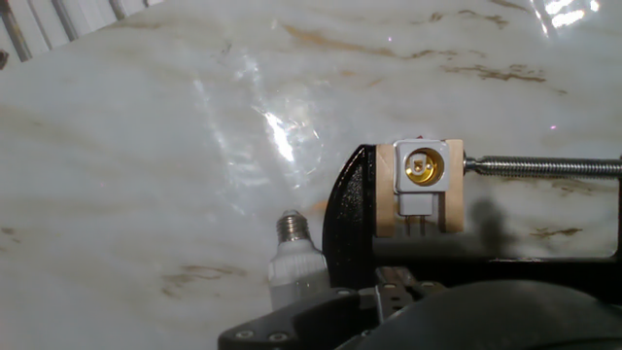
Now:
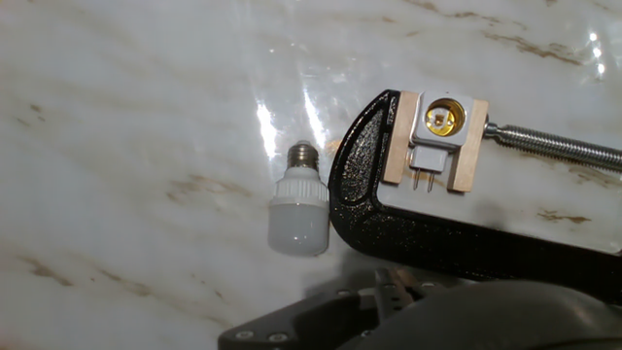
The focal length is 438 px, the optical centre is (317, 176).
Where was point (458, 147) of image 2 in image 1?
[442, 191]
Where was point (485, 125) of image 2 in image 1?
[464, 162]
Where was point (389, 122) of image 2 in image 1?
[370, 178]
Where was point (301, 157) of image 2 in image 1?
[291, 230]
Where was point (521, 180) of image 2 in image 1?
[508, 204]
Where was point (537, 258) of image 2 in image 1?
[539, 279]
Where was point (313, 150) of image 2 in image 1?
[301, 218]
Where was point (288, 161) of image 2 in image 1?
[278, 235]
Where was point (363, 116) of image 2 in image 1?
[344, 175]
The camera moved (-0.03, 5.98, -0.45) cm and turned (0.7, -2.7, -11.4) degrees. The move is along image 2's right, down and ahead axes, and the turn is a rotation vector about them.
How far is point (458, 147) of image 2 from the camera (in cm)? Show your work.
Same point in image 1: (442, 191)
Lens distortion: small
Corrected for the turn = (442, 191) rotated by (-0.7, 2.7, 11.4) degrees = (459, 223)
Parallax in y = 223 - 147 = 76 px
Pixels from centre = 223 - 176 = 47 px
Depth = (focal length * move down - pixels from centre * move ahead) / parallax = (438 * 5.98 - 47 * (-0.45)) / 76 = (2619.24 - (-21.15)) / 76 = 2640.39 / 76 = 34.7 cm
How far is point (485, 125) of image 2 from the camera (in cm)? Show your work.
Same point in image 1: (464, 162)
Lens distortion: small
Corrected for the turn = (464, 162) rotated by (-0.7, 2.7, 11.4) degrees = (487, 199)
Parallax in y = 199 - 125 = 74 px
Pixels from centre = 199 - 176 = 23 px
Depth = (focal length * move down - pixels from centre * move ahead) / parallax = (438 * 5.98 - 23 * (-0.45)) / 74 = (2619.24 - (-10.35)) / 74 = 2629.59 / 74 = 35.5 cm
